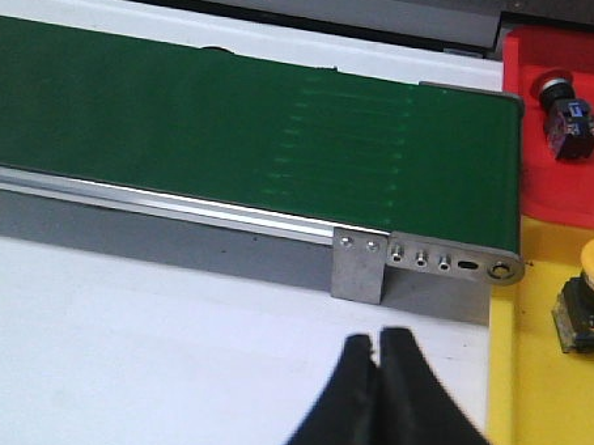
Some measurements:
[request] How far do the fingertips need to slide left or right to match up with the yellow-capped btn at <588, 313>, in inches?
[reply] It's 4.8 inches right.
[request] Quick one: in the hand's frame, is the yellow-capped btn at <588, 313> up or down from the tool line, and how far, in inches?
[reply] Shift 4.8 inches down.
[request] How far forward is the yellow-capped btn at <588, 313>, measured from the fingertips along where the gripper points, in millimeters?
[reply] I'd say 237 millimeters.
